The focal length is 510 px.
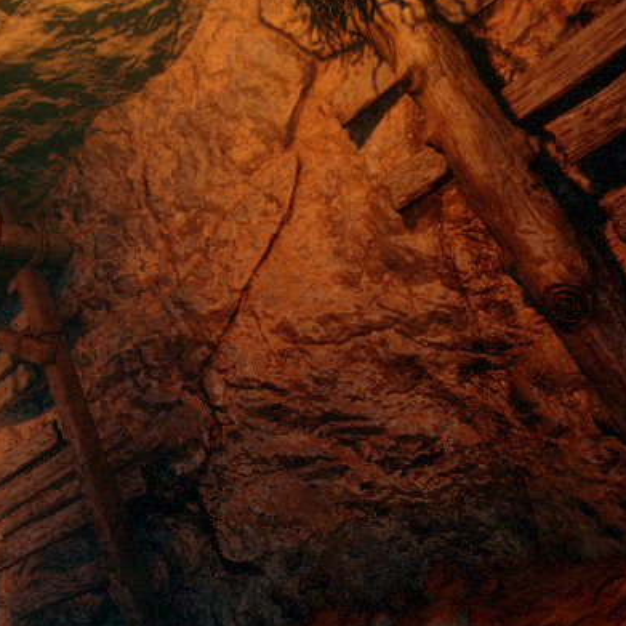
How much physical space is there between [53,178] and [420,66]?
3.78 m

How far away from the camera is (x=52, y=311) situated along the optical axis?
4431 millimetres

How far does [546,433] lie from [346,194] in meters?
1.97

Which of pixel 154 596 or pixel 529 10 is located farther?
pixel 154 596

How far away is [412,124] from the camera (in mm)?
3347

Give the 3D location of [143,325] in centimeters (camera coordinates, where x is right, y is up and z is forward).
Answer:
(-155, -12, 449)

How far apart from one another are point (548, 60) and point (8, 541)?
19.6 ft

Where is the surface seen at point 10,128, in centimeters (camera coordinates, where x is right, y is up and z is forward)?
(-258, 156, 417)

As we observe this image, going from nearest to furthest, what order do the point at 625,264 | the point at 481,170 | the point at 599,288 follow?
the point at 599,288, the point at 481,170, the point at 625,264

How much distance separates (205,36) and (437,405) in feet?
11.0

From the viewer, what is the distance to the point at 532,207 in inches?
103

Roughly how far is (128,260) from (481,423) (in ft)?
10.7

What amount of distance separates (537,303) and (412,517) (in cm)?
172

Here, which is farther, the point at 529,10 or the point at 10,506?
the point at 10,506

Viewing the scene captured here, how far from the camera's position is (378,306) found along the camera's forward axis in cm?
363

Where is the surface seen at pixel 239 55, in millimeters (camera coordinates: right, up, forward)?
(-599, 1981, 4076)

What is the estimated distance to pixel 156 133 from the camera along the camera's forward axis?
4457 mm

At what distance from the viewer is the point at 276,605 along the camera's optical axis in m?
3.51

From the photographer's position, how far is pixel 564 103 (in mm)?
3100

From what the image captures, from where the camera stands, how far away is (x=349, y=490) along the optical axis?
373 centimetres

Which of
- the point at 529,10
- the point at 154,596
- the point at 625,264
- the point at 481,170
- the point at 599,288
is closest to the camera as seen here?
the point at 599,288

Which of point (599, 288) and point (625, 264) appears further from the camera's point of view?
point (625, 264)

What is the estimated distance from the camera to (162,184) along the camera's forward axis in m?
4.45
